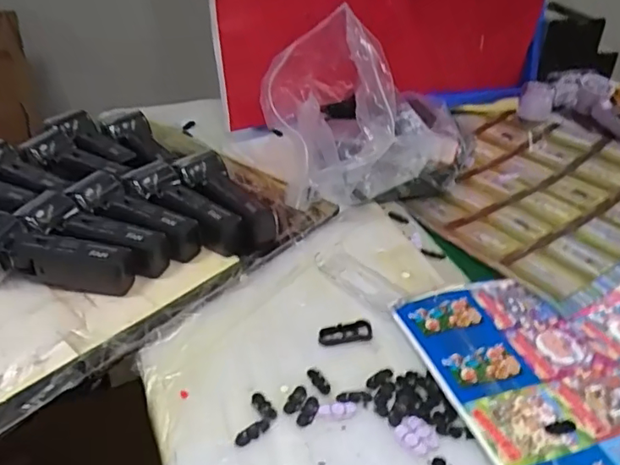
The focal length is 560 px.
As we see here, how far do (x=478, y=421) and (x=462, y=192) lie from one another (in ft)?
1.33

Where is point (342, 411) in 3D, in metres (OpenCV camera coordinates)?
(0.027, 0.146, 0.457)

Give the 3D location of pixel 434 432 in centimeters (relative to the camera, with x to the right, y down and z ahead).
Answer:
(9.9, 15.9, 44.0)

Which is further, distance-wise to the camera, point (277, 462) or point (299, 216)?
point (299, 216)

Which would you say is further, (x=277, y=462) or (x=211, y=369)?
(x=211, y=369)

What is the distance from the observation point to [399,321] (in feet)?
1.76

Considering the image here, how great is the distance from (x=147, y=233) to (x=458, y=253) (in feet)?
1.13

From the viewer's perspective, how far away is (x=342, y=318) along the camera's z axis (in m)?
0.54

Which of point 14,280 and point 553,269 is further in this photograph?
point 553,269

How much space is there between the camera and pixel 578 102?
0.99m

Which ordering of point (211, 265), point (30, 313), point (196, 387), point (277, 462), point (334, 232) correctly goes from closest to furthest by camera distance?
point (277, 462)
point (196, 387)
point (30, 313)
point (211, 265)
point (334, 232)

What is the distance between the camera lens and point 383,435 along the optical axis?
1.430 feet

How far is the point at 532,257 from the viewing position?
2.130 feet

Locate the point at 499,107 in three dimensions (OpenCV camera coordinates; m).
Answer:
(0.365, -0.240, 1.054)

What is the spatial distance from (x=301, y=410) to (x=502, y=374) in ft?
0.59

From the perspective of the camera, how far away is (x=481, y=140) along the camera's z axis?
946mm

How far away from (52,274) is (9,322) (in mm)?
56

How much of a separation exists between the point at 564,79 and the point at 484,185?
0.43 metres

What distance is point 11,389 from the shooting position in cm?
47.0

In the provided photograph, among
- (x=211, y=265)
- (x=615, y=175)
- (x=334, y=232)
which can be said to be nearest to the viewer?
(x=211, y=265)

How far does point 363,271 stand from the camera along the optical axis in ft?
1.95

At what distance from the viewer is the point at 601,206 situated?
0.75 meters
